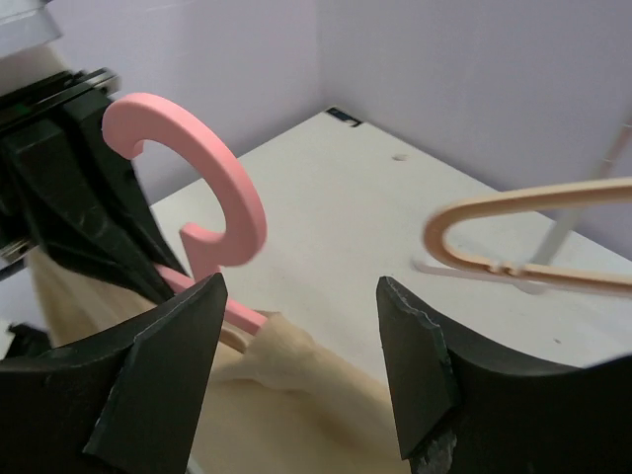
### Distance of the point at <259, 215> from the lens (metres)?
0.140 m

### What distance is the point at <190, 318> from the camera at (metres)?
0.110 m

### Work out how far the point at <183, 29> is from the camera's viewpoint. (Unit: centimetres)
69.1 cm

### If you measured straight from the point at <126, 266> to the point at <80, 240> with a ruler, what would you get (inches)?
1.2 in

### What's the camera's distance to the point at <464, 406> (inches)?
2.6 in

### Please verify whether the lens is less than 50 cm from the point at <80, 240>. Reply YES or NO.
YES

